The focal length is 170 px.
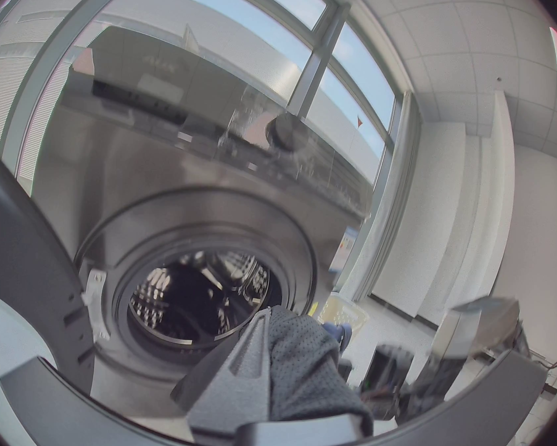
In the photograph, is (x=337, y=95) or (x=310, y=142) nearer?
(x=310, y=142)

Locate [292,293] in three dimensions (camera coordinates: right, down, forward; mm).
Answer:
(30, 149, 347)

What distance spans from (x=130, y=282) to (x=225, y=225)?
152 mm

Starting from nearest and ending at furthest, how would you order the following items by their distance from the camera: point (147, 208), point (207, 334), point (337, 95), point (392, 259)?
point (147, 208) < point (207, 334) < point (337, 95) < point (392, 259)

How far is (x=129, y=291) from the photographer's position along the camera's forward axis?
0.17 metres

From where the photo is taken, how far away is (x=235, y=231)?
239 millimetres

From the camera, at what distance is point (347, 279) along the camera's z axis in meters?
1.89

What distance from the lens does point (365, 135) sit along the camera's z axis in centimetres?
158.2

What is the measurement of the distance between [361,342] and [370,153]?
185.4cm

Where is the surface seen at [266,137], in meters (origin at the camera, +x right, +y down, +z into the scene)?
(-0.015, -0.110, 0.206)

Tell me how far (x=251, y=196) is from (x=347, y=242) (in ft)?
0.88

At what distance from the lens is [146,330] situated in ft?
0.83

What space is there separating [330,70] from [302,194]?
150.6cm

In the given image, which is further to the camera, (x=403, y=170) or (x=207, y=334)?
(x=403, y=170)

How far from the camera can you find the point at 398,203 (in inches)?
72.39

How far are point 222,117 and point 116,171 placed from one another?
5.21 inches

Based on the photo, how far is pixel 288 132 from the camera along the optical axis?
217 millimetres

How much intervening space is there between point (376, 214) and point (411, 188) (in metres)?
0.92

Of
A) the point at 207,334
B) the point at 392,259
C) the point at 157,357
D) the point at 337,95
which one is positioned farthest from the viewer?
the point at 392,259

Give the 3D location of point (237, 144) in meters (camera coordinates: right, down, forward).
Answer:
(-0.049, -0.094, 0.191)

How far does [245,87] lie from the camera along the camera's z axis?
0.18m

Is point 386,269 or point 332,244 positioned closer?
point 332,244

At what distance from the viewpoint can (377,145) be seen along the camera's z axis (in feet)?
5.88
